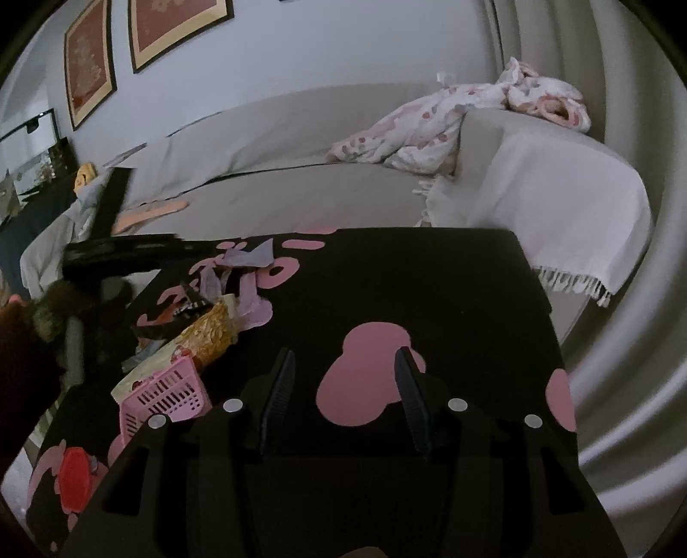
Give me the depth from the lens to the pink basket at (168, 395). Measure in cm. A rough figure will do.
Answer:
around 17 centimeters
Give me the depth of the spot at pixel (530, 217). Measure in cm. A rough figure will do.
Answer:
around 27 centimeters
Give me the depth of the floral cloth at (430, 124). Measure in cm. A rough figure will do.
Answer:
around 52 centimeters
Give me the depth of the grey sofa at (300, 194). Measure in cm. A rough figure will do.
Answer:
around 60 centimeters
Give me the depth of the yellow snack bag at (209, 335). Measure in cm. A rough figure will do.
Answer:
around 19 centimeters
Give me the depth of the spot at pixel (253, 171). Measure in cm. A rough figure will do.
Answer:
around 89 centimeters
